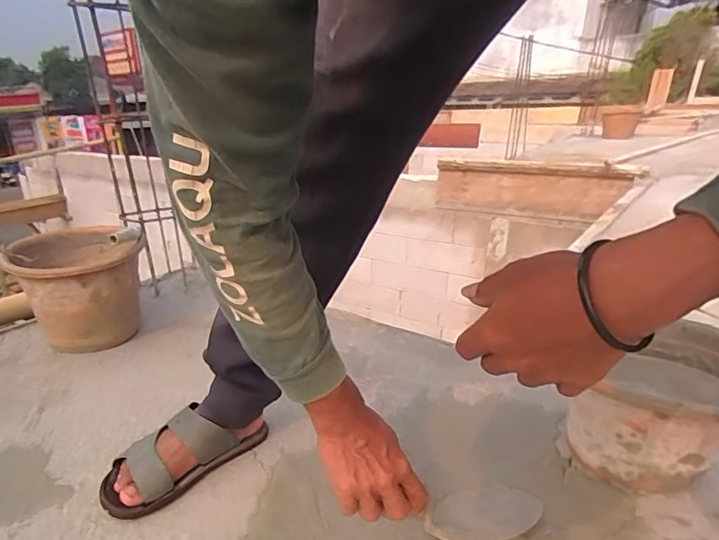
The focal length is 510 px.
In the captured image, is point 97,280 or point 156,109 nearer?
point 156,109

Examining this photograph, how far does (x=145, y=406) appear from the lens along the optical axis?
0.789 m

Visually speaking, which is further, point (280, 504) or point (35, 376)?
point (35, 376)

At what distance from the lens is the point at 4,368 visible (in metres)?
0.884

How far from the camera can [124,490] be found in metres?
0.560

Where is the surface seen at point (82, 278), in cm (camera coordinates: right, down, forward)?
(-50.4, 1.7, 86.5)

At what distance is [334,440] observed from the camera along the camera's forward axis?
0.479 metres

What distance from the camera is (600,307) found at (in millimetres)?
280

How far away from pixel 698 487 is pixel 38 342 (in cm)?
116.0

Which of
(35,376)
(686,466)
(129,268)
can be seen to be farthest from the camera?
(129,268)

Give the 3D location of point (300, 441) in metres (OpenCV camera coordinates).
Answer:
(-0.088, 0.256, 0.717)

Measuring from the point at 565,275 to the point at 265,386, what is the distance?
429 mm

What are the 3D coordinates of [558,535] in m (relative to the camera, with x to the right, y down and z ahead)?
(0.225, 0.307, 0.580)

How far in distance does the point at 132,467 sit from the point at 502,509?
45.9 cm

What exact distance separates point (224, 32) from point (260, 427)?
1.914 ft

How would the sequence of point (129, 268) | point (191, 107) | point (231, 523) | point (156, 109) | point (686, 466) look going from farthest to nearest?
point (129, 268) → point (686, 466) → point (231, 523) → point (156, 109) → point (191, 107)

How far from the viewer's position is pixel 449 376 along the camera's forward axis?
896 mm

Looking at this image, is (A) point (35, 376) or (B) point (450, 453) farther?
(A) point (35, 376)

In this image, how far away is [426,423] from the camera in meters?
0.788

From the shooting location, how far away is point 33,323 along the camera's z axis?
1048 mm

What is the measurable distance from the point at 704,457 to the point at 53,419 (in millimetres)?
901

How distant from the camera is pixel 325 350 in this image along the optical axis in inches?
17.27

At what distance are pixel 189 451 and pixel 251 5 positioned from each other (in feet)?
1.744
